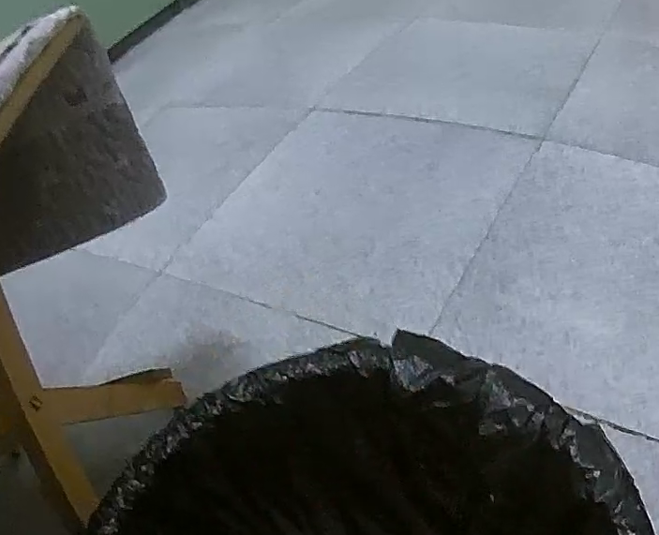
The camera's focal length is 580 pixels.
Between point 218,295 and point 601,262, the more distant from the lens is point 218,295.
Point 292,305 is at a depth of 83.5 cm.
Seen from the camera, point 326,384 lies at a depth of 35.8 cm.
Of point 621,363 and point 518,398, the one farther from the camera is point 621,363.
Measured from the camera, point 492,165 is 94.0 cm away.
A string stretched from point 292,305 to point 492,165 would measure 41.2 cm.
